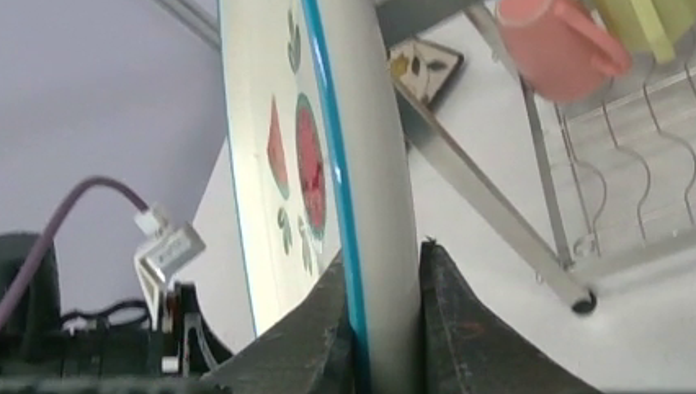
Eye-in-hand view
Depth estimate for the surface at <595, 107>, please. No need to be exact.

68 centimetres

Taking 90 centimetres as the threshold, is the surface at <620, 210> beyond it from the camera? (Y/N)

N

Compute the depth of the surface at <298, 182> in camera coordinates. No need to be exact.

22 centimetres

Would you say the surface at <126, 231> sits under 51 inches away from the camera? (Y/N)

Y

